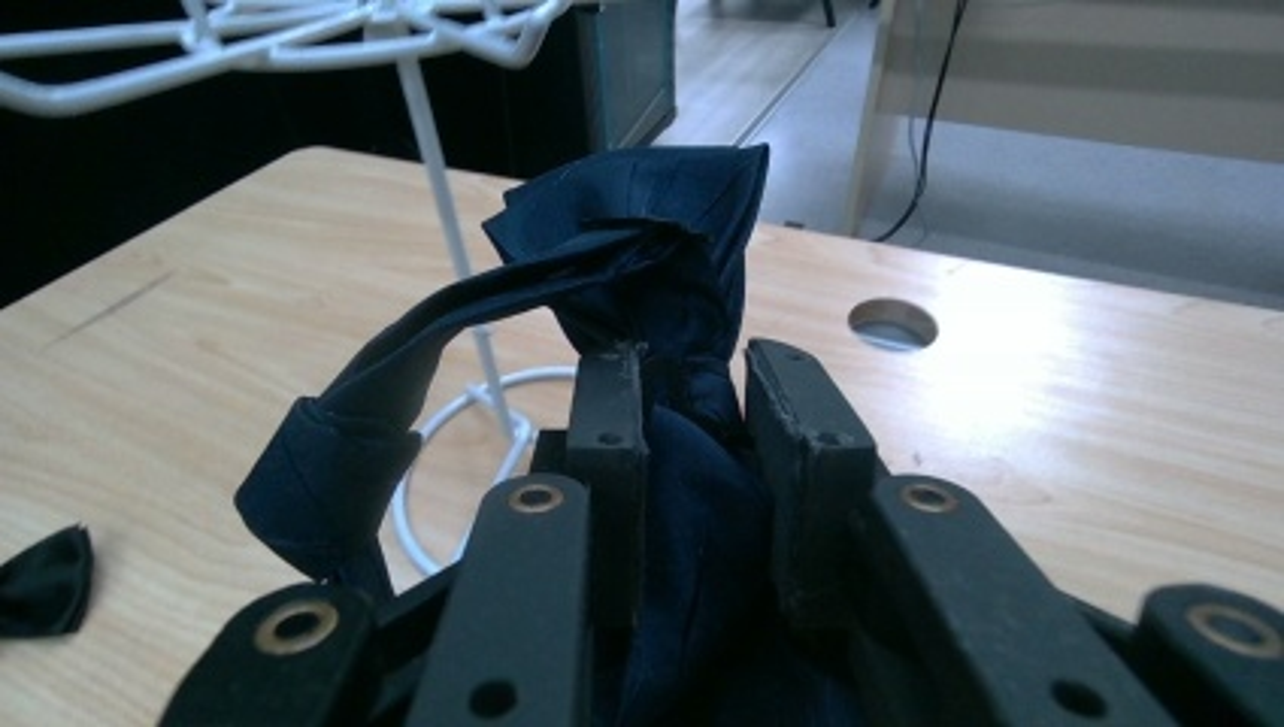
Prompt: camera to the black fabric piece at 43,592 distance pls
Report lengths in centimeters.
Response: 26.7 centimetres

